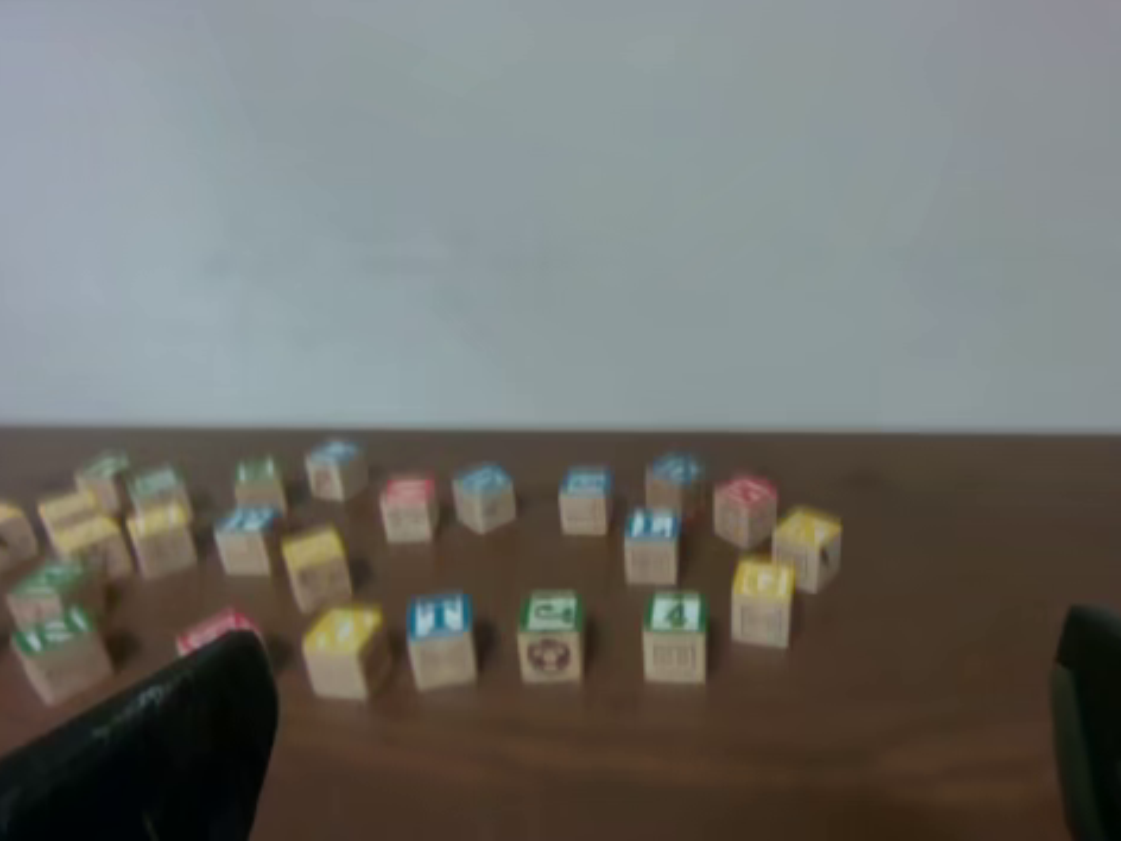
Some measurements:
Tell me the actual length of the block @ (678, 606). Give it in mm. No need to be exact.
43
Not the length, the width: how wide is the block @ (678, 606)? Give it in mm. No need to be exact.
30
